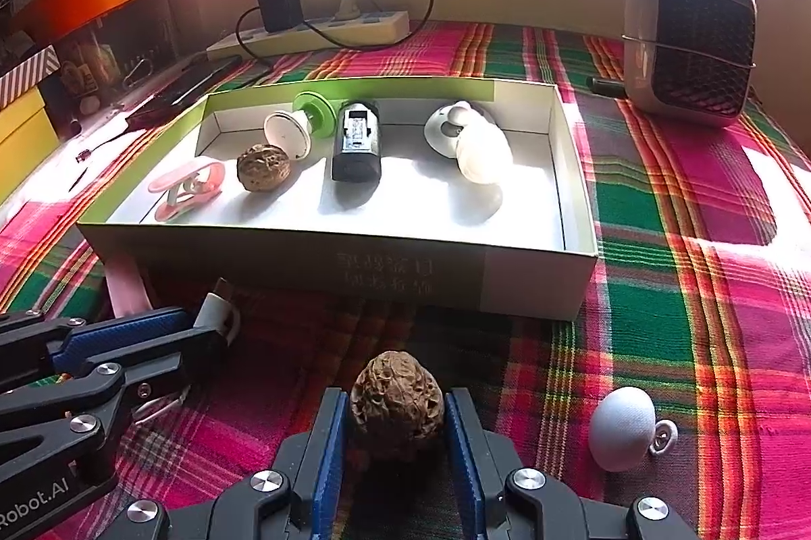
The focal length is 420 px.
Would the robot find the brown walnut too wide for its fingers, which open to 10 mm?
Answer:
yep
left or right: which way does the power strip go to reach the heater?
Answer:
right
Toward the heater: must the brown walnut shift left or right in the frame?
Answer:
right
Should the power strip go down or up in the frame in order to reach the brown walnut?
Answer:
down
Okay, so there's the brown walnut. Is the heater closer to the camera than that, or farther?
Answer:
farther
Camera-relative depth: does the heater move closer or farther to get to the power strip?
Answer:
farther
